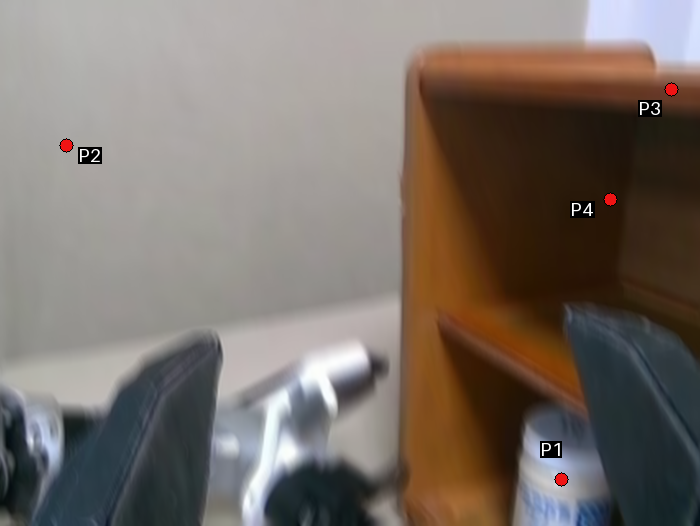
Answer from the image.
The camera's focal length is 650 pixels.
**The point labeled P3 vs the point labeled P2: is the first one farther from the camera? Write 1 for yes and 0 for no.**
0

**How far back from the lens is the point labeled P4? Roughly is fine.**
roughly 19 inches

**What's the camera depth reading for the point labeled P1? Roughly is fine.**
roughly 15 inches

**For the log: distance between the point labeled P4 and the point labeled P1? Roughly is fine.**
roughly 9 inches

